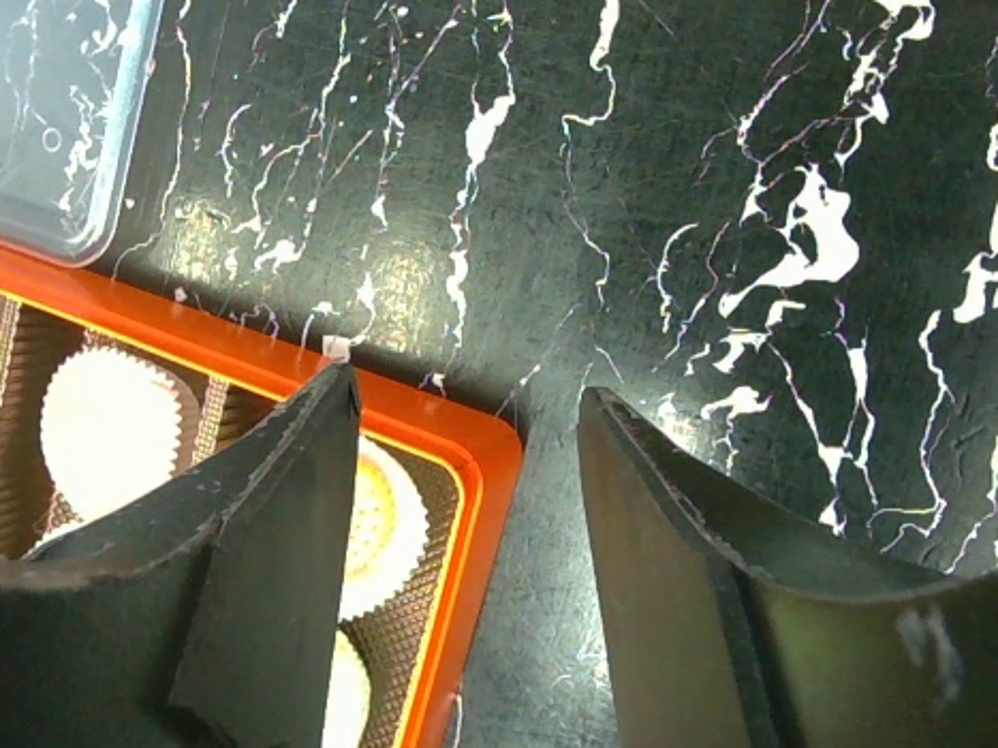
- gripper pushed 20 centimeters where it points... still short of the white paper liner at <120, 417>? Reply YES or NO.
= NO
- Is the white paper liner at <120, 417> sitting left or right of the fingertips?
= left
